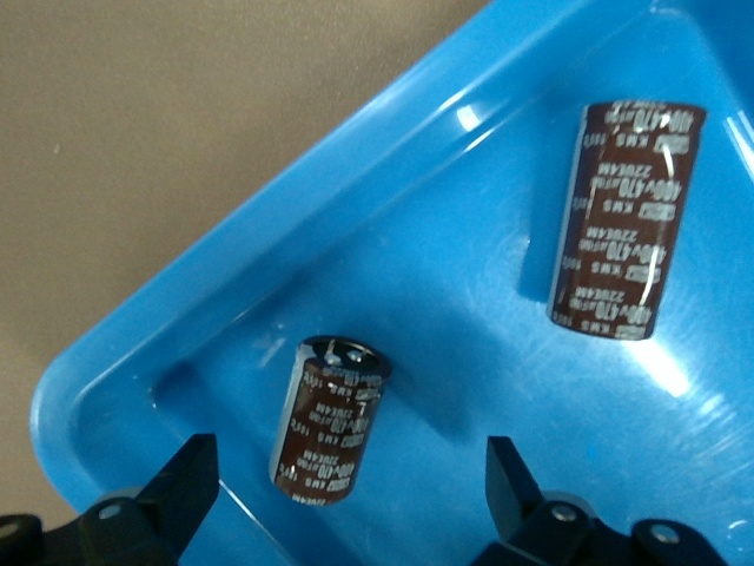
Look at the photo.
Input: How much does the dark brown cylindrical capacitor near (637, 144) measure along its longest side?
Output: around 59 mm
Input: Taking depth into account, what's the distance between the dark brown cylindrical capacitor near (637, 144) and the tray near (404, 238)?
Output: around 69 mm
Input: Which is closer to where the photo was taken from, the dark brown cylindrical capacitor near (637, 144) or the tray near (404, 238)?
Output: the dark brown cylindrical capacitor
